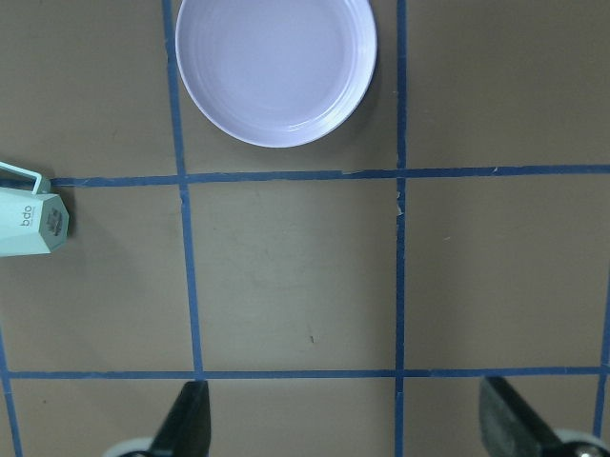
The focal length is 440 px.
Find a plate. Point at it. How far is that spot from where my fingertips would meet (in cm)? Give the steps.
Where the fingertips would meet: at (341, 388), depth ≈ 16.0 cm
Plate: at (276, 70), depth ≈ 46.5 cm
Ahead = object depth - fingertip depth = 46.5 - 16.0 = 30.5 cm
Right of the fingertips ≈ -4.5 cm
Down from the fingertips ≈ -22.5 cm
Distance = sqrt(ahead^2 + right^2 + down^2) = sqrt(30.5^2 + (-4.5)^2 + (-22.5)^2) = 38.2 cm
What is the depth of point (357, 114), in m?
0.475
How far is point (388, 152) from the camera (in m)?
0.482
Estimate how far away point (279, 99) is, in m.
0.470
